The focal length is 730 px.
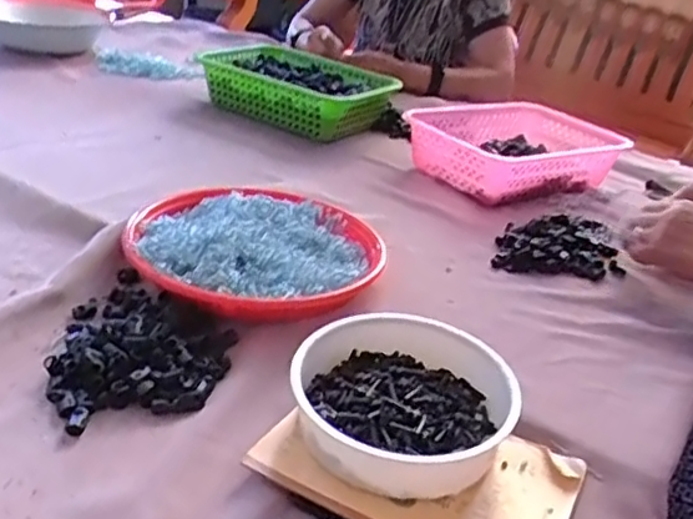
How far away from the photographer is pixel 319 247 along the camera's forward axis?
74.6cm

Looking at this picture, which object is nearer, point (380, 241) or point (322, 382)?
point (322, 382)

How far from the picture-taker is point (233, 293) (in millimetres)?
639

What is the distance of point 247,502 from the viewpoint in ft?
1.574

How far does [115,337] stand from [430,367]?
0.845ft

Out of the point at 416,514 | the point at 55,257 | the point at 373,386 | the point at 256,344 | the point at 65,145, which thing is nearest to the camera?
the point at 416,514

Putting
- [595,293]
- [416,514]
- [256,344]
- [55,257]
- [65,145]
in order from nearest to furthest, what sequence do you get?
1. [416,514]
2. [256,344]
3. [55,257]
4. [595,293]
5. [65,145]

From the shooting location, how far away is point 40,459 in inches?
19.49

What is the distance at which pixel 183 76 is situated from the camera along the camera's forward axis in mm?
1316

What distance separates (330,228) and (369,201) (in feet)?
0.544

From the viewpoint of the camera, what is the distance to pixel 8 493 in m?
0.468

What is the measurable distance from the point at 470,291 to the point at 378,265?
0.345 feet

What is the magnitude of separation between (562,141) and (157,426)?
889 mm

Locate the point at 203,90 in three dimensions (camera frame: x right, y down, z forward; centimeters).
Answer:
(-24.3, -28.8, 124.7)

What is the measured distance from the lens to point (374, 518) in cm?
47.1

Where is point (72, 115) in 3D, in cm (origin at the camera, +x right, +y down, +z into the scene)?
(-39.8, -21.0, 106.6)

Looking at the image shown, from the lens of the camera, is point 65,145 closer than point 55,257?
No

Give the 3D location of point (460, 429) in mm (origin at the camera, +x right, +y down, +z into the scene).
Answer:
(84, 126, 541)

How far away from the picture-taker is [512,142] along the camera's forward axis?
1.180 metres

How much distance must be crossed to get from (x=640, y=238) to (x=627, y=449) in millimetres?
335

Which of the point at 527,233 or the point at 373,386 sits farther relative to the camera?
the point at 527,233

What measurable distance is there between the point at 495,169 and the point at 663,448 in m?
0.462

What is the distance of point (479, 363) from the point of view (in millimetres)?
583
